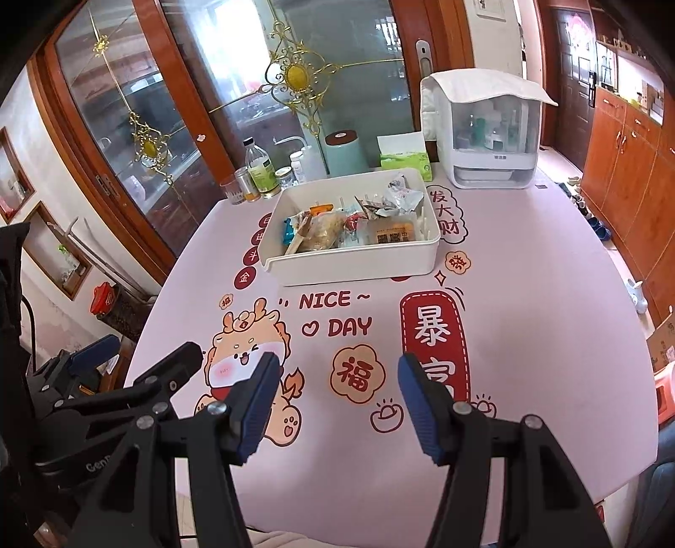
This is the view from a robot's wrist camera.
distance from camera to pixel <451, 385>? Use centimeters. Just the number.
31.1
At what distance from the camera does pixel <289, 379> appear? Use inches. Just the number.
14.8
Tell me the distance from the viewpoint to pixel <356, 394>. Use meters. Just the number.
0.339
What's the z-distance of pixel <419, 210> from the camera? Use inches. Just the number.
19.2
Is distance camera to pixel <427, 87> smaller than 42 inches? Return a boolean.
true
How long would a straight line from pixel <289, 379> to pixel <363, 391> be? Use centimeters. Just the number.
11.6
